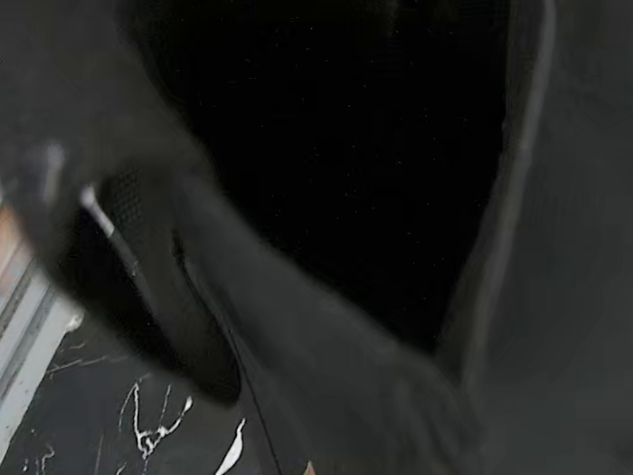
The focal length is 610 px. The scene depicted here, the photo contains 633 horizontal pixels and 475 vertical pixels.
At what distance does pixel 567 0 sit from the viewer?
111 millimetres

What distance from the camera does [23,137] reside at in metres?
0.08

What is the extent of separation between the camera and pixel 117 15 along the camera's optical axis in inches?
3.50

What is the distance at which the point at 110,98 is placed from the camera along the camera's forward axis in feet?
0.25

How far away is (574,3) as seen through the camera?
11.0 cm

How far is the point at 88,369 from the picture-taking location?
1.324ft

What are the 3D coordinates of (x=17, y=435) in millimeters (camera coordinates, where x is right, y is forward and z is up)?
(-154, 389, -104)

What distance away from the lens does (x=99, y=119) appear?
7.5cm

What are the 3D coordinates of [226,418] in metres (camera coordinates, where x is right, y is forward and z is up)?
(-0.047, 0.377, -0.099)

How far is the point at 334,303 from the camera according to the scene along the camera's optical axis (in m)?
0.07

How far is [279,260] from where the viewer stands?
0.07 metres

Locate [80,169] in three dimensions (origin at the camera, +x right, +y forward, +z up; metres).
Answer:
(-0.022, 0.073, 0.006)
